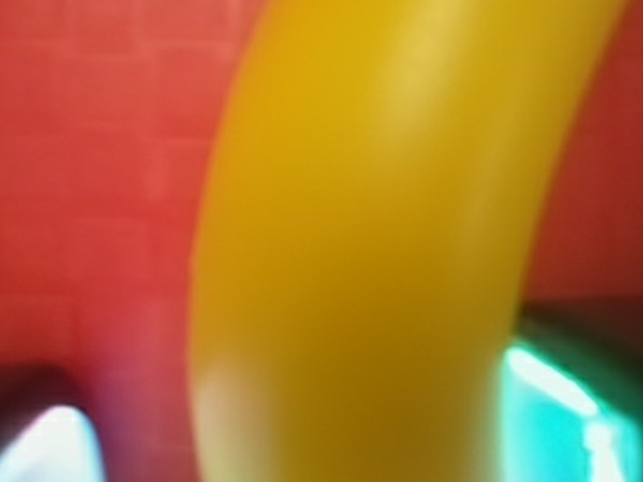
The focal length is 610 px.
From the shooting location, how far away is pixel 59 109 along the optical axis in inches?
2.57

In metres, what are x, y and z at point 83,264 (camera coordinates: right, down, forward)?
(-0.027, 0.003, 0.068)

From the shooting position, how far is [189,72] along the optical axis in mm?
66

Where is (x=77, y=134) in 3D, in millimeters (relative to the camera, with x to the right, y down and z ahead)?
(-27, -12, 66)

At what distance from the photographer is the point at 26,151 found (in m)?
0.07

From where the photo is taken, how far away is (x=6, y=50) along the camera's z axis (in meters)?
0.06

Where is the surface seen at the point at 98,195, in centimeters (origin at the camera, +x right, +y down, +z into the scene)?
(-2.5, -0.5, 6.7)

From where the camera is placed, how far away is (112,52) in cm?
6.5

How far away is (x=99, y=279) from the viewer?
69 mm

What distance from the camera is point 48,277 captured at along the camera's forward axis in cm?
6.8

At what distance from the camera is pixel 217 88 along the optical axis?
6.7 centimetres

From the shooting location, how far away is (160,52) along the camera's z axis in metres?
0.07

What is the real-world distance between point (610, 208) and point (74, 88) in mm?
65
